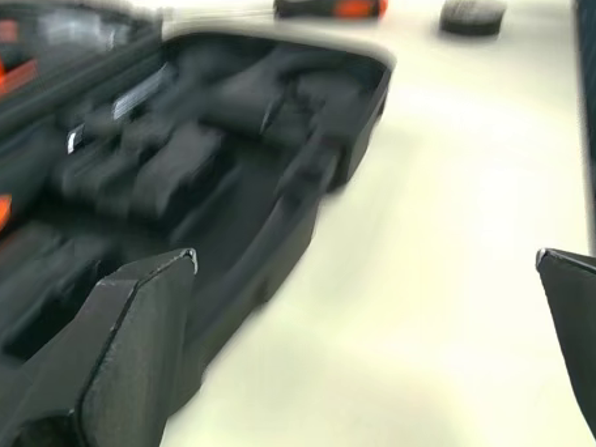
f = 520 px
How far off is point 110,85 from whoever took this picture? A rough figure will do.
Approx. 24cm.
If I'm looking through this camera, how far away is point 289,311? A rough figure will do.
Approx. 16cm.
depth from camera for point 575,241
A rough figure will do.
Approx. 19cm.
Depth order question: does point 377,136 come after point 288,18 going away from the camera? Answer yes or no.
No.
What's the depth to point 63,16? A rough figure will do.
Approx. 30cm.
